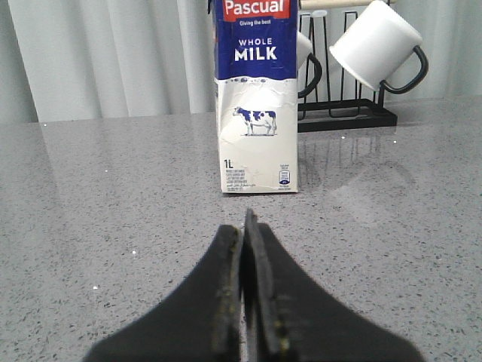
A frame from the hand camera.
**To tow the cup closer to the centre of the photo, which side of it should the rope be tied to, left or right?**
Left

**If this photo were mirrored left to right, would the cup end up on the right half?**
No

